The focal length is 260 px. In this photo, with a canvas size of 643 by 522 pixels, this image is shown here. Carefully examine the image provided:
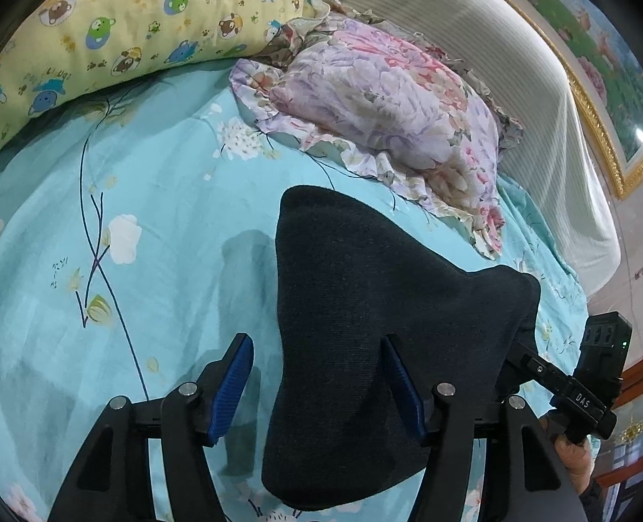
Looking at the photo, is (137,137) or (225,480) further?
(137,137)

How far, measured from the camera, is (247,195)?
186 mm

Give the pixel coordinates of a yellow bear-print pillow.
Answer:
(92, 54)

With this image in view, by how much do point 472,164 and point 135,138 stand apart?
0.402 meters

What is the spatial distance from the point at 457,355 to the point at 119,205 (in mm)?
229

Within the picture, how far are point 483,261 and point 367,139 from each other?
0.791 feet

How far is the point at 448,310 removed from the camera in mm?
139

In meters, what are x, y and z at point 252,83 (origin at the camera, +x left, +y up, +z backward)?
(0.074, 0.198, -0.229)

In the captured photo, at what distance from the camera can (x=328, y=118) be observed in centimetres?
26.3

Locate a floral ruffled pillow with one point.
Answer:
(397, 117)

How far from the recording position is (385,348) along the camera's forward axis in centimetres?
10.0

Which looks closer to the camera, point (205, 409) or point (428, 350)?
point (205, 409)

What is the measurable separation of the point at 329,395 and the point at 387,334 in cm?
3.5

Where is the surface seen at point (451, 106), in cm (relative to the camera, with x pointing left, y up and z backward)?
(-18.7, 22.3, -28.7)

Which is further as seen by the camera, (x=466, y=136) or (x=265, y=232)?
(x=466, y=136)

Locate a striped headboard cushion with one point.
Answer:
[531, 96]

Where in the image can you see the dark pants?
(364,325)

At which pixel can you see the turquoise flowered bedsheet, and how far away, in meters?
[155,200], 0.142 meters

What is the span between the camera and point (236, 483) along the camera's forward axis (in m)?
0.092

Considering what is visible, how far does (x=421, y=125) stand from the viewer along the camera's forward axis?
275 millimetres

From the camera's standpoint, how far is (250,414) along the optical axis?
0.119 m

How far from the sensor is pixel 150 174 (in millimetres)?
146
